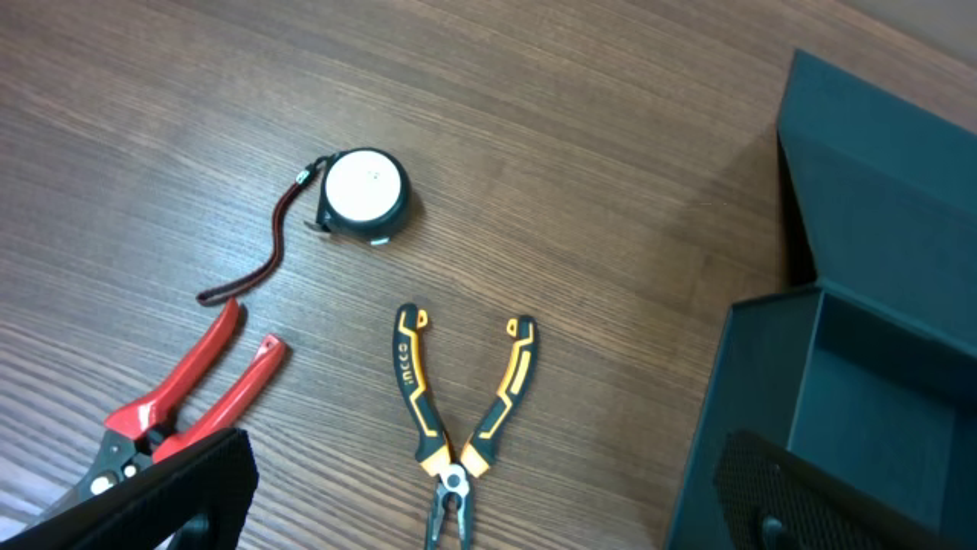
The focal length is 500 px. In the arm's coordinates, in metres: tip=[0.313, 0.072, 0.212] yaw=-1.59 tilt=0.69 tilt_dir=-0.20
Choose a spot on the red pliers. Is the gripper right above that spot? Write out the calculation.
Red pliers: pixel (141, 440)
Where the gripper would land: (433, 406)
Gap right in the picture ≈ -0.162 m
Gap up in the picture ≈ -0.021 m
Picture right, in the arm's axes = (cos(yaw), sin(yaw)) = (cos(-1.59), sin(-1.59)) = (-0.019, -1.000)
Picture up, in the arm's axes = (-sin(yaw), cos(yaw)) = (1.000, -0.019)
Move = gap right × picture right + gap up × picture up = -0.162 × (-0.019, -1.000) + (-0.021) × (1.000, -0.019) = (-0.018, 0.162) m
Target = tip + move = (0.313, 0.072) + (-0.018, 0.162) = (0.295, 0.234) m
Distance to move = √((-0.018)² + 0.162²) = 0.163 m
Lined up (within 0.02 m)? 0.163 ≥ 0.02, so no
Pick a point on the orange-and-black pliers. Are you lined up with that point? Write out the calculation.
Orange-and-black pliers: pixel (435, 456)
Where the gripper would land: (433, 406)
Gap right in the picture ≈ 0.003 m
Gap up in the picture ≈ -0.028 m
Picture right, in the arm's axes = (cos(yaw), sin(yaw)) = (cos(-1.59), sin(-1.59)) = (-0.019, -1.000)
Picture up, in the arm's axes = (-sin(yaw), cos(yaw)) = (1.000, -0.019)
Move = gap right × picture right + gap up × picture up = 0.003 × (-0.019, -1.000) + (-0.028) × (1.000, -0.019) = (-0.028, -0.002) m
Target = tip + move = (0.313, 0.072) + (-0.028, -0.002) = (0.285, 0.070) m
Distance to move = √((-0.028)² + (-0.002)²) = 0.028 m
Lined up (within 0.02 m)? 0.028 ≥ 0.02, so no
